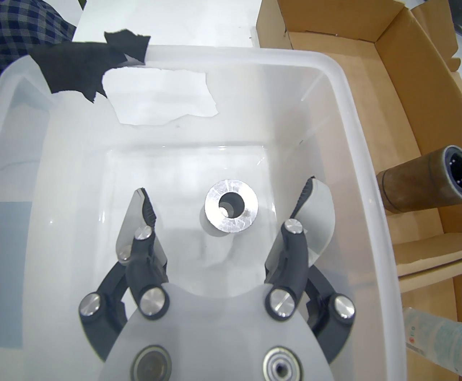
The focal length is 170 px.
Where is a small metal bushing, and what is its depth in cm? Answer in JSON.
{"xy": [231, 202], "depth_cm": 12.9}
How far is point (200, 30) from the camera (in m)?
0.23
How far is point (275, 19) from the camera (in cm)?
17.0
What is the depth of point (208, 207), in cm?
12.1
